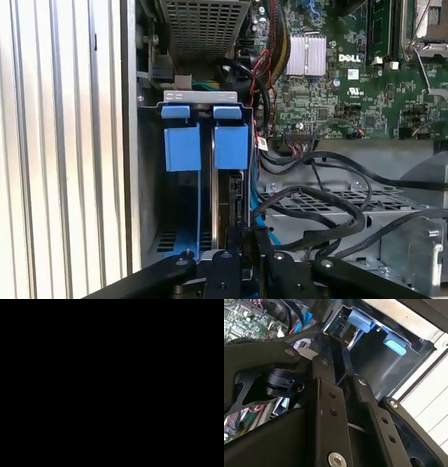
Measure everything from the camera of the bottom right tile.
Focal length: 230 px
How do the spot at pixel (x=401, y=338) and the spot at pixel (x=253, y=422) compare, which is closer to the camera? The spot at pixel (x=401, y=338) is nearer.
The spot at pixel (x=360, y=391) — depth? 0.119 m from the camera.
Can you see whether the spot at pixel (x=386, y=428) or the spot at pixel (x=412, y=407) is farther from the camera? The more distant is the spot at pixel (x=412, y=407).
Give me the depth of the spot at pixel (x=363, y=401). Maybe 0.110 m.
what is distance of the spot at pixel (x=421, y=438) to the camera Looks like 0.107 m.
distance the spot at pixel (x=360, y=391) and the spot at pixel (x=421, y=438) It comes to 0.034 m.
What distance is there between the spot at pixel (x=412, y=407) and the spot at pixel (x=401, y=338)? I'd say 0.241 m.
